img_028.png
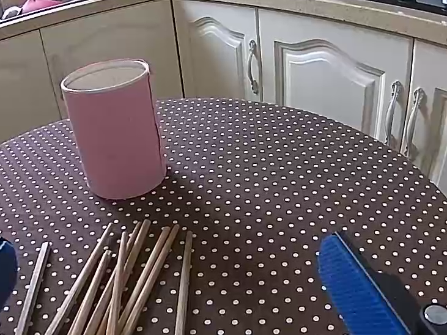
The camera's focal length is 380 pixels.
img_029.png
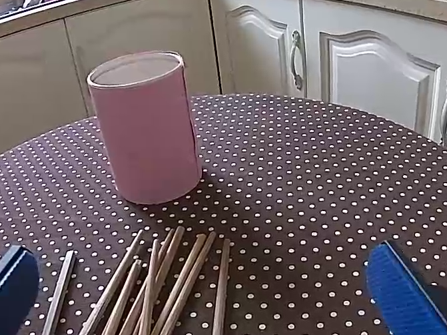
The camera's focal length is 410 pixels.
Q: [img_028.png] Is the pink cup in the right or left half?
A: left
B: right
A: A
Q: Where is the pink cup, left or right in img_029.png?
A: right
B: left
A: B
